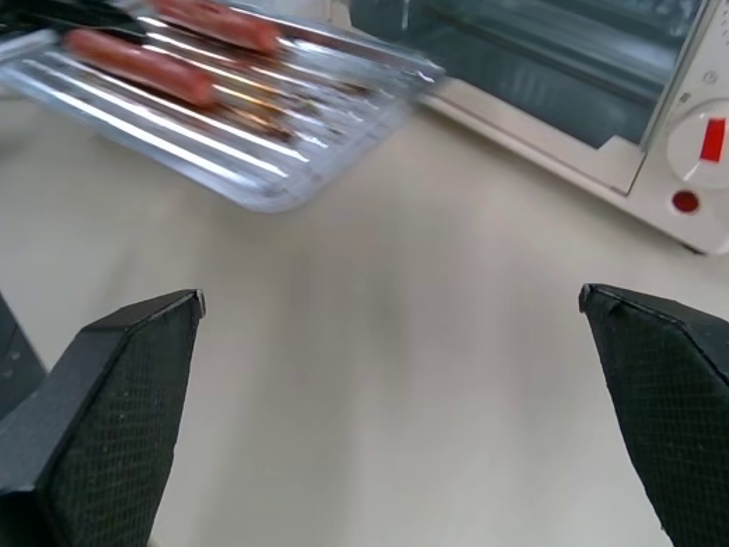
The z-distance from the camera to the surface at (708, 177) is 26.4 cm.
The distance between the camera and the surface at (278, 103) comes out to 24.3 cm.
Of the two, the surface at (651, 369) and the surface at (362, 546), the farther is the surface at (362, 546).
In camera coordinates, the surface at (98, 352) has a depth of 7.1 cm.
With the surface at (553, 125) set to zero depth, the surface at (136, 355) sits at -24.8 cm.
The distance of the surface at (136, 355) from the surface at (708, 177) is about 28.0 cm.
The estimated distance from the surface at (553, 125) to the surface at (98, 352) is 30.6 cm.
